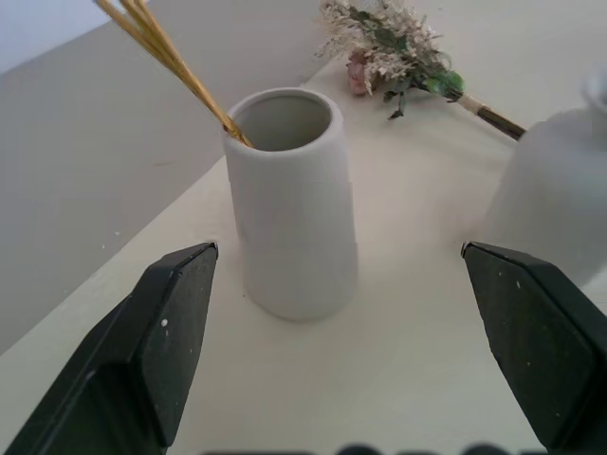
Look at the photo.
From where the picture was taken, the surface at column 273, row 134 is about 193 mm away.
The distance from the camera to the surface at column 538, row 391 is 72 mm.
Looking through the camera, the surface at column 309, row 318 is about 255 mm away.
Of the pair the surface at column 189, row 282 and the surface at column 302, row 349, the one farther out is the surface at column 302, row 349.
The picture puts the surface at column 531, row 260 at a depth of 79 mm.
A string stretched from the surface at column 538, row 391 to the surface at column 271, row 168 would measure 125 mm.
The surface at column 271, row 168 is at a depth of 164 mm.
